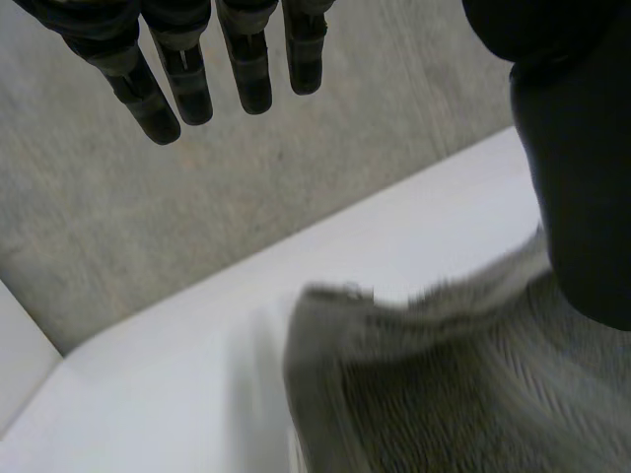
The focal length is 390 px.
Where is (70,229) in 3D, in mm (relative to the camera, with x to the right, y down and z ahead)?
(-297, -13, 463)

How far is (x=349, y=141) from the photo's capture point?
0.51 meters

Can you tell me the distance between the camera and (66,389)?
383mm

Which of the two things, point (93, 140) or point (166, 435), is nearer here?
point (166, 435)

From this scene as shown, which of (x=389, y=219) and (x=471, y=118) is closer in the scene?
(x=389, y=219)

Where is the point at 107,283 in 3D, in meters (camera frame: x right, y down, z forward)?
(-0.264, 0.055, 0.488)

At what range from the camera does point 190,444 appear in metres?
0.23

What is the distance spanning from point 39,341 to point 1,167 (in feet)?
0.67

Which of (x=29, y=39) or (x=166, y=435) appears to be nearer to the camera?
(x=166, y=435)

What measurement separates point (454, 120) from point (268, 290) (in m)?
0.35

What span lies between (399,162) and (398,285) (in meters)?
0.27

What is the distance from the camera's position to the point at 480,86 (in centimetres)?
52.8

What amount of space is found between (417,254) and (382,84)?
0.896ft

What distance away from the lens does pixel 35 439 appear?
322mm

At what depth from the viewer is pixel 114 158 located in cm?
45.4

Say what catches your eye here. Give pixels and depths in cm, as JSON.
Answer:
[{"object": "grey speckled floor", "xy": [149, 227], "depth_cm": 48.2}]

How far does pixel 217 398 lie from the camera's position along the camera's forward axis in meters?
0.26

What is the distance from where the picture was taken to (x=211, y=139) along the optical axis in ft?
1.55
